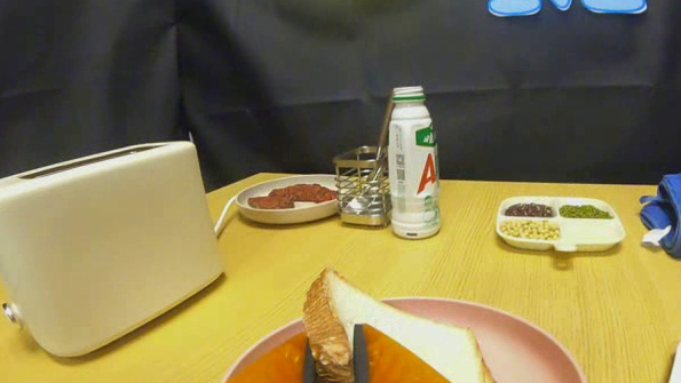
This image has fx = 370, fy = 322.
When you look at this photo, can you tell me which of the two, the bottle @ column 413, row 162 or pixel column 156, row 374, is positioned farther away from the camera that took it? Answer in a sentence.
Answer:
The bottle @ column 413, row 162 is the more distant one.
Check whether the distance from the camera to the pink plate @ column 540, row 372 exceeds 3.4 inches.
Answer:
Yes
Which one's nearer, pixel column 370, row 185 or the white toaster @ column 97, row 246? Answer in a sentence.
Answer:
That would be the white toaster @ column 97, row 246.
